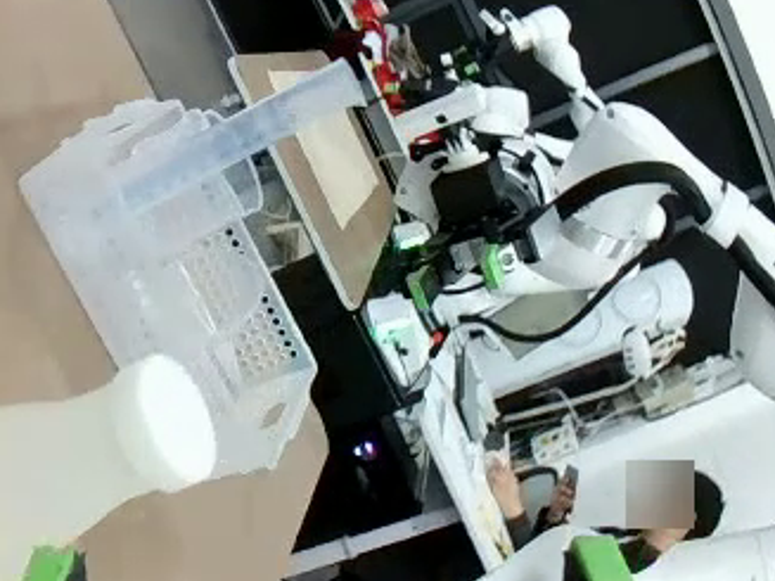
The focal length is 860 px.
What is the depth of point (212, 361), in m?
0.615
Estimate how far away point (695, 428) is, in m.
4.379
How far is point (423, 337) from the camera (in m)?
1.984
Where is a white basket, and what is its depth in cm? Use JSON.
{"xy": [157, 290], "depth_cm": 61.0}
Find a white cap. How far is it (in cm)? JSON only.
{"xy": [162, 420], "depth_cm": 31.6}
